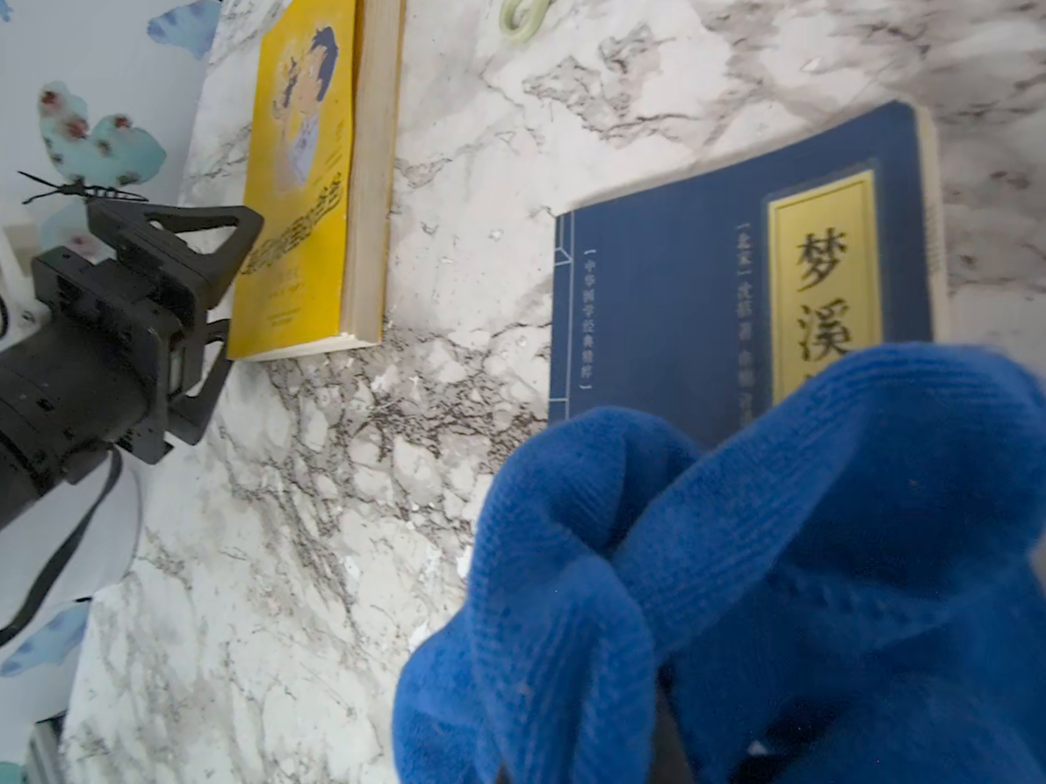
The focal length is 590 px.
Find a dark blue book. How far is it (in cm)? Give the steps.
Position in the image: (724, 279)
Edge pixels: (552, 359), (941, 227)
Size in pixels = sqrt((941 - 552)^2 + (359 - 227)^2) = 411 px
True size ≈ 13.3 cm
Depth = focal length * true size / size in pixels = 590 * 13.3 / 411 = 19.1 cm
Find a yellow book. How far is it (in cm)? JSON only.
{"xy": [321, 147], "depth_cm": 32.3}
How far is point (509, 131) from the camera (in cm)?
27.0
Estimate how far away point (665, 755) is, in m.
0.07
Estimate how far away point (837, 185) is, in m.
0.17
